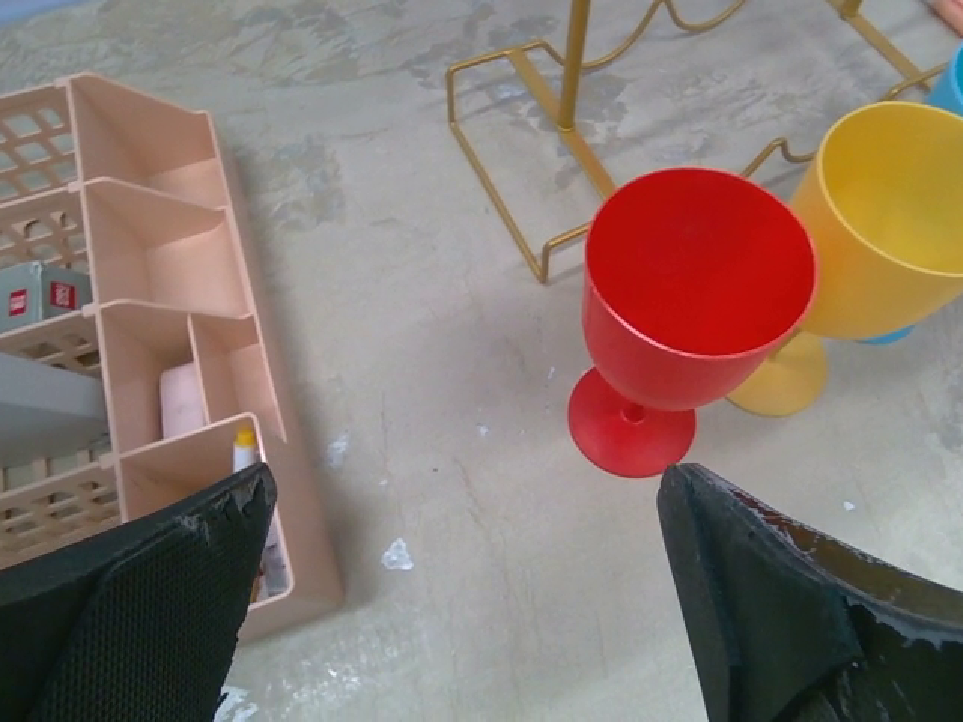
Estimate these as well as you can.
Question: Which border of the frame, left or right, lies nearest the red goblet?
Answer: right

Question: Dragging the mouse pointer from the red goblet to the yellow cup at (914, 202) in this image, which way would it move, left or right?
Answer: right

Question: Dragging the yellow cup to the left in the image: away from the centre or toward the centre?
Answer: toward the centre

